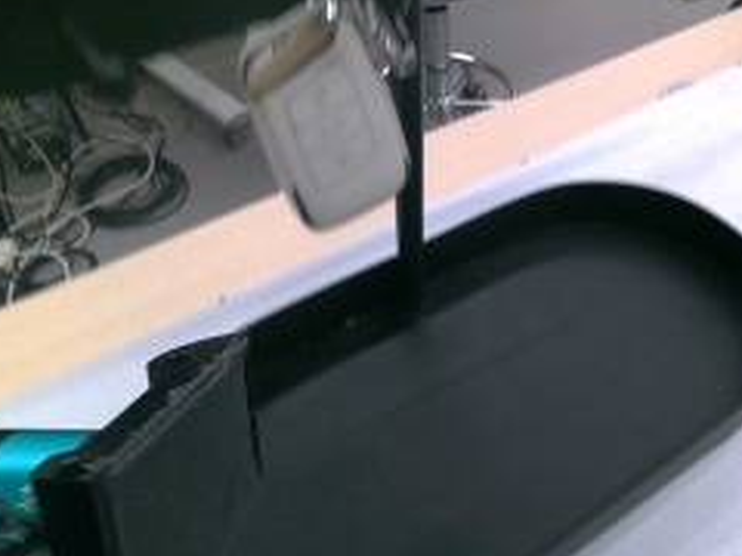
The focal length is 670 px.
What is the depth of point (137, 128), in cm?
153.8
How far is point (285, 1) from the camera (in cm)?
17.8
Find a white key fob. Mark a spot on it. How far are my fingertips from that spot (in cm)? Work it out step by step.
Where the fingertips would meet: pixel (515, 381), depth: about 11.4 cm
White key fob: pixel (329, 128), depth: about 19.5 cm
Forward = object depth - fingertip depth = 19.5 - 11.4 = 8.1 cm
Right of the fingertips: about -4.7 cm
Down from the fingertips: about -6.8 cm
Total distance = sqrt(forward^2 + right^2 + down^2) = sqrt(8.1^2 + (-4.7)^2 + (-6.8)^2) = 11.6 cm
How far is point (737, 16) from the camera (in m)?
0.577
